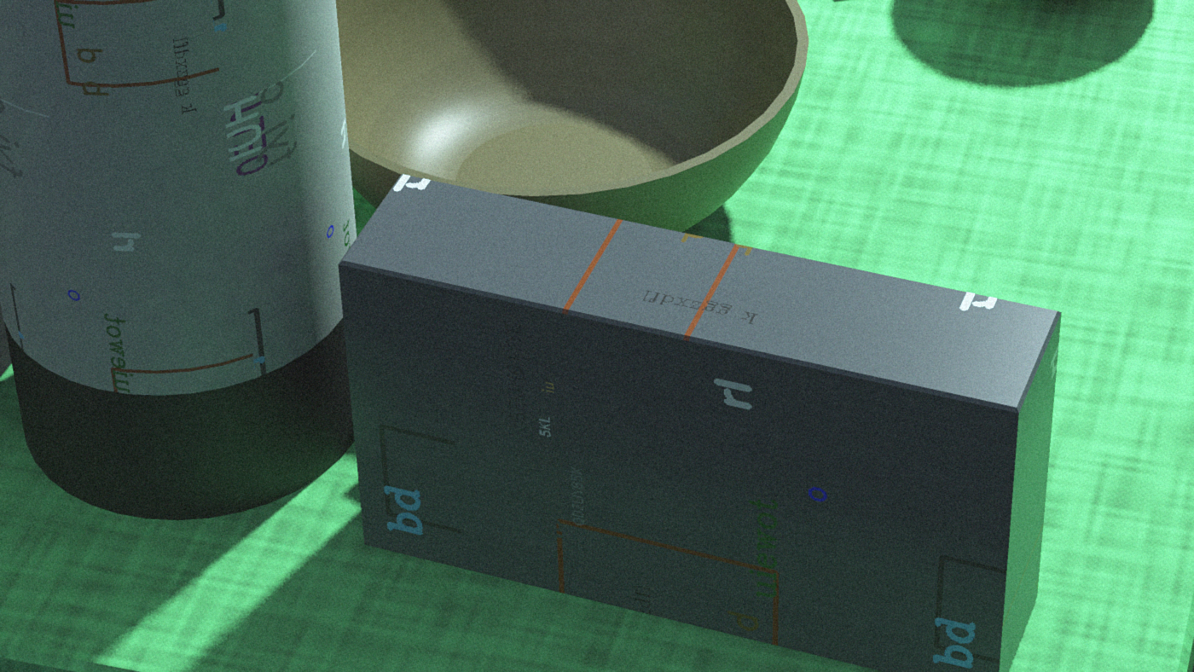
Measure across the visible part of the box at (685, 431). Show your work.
Actual span ≈ 16.2 cm
Opposite edges: (347, 361), (1043, 506)
Span in the image = √((1043 - 347)² + (506 - 361)²) = 711 px
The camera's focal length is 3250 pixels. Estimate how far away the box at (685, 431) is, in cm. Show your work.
Depth = focal length · actual span / span in the image = 3250 · 16.2 / 711 = 74.1 cm
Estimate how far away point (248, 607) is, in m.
0.766
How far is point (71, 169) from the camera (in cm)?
72.6
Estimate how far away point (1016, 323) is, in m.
0.704
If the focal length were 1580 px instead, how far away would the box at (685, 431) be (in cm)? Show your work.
Depth = focal length · actual span / span in the image = 1580 · 16.2 / 711 = 36.0 cm
